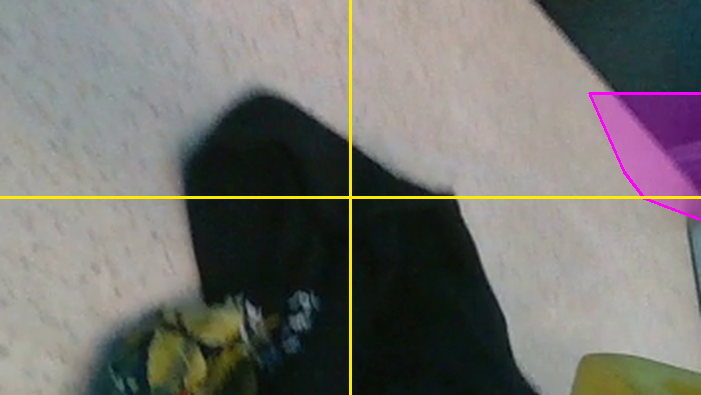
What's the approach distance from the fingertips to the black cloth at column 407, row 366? Roughly 19.5 cm.
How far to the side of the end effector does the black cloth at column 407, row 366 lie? Right: 6.8 cm.
